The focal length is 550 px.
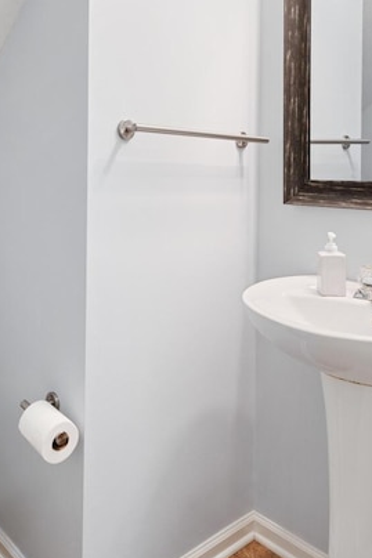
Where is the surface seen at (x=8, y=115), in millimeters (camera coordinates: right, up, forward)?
(-503, 468, 1463)

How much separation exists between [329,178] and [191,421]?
792 millimetres

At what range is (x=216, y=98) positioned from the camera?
5.04ft

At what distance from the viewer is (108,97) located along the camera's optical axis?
1.22 metres

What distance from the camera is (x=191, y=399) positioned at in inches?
64.8

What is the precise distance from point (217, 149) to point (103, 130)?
45cm

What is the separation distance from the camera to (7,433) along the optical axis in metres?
1.67

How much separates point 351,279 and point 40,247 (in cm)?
85

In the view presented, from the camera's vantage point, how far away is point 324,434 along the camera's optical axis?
176 cm

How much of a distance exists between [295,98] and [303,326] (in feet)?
2.56

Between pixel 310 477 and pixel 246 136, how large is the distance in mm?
1031

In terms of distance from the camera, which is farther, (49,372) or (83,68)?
(49,372)

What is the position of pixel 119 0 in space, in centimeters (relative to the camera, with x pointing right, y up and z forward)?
(-15, 66, 120)

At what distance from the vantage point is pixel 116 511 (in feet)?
4.84

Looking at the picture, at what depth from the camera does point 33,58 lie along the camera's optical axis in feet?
4.37

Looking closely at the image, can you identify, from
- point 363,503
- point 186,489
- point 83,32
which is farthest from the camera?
point 186,489

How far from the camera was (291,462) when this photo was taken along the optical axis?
6.10 ft

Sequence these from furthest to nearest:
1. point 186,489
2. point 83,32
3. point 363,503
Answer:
point 186,489 > point 363,503 > point 83,32

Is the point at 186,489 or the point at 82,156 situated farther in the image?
the point at 186,489

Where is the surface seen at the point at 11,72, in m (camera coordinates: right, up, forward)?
(-0.49, 0.58, 1.43)

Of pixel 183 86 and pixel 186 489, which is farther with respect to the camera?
pixel 186 489

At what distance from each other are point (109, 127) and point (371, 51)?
0.77 meters

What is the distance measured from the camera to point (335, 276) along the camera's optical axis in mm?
1451
